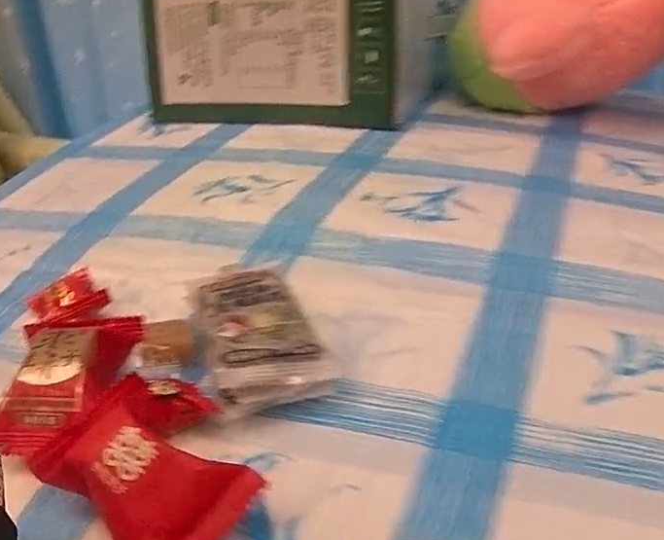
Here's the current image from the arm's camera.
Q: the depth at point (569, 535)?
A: Roughly 0.200 meters.
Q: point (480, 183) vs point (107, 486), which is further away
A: That would be point (480, 183).
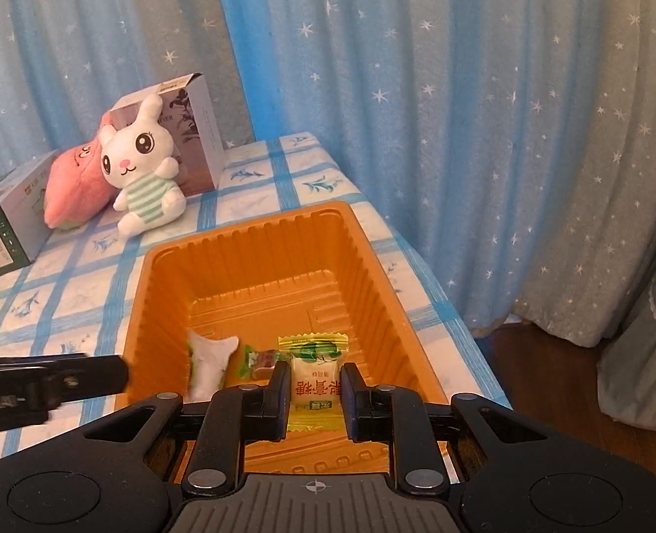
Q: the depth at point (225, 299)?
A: Roughly 0.386 meters.
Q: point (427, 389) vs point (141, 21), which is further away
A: That would be point (141, 21).
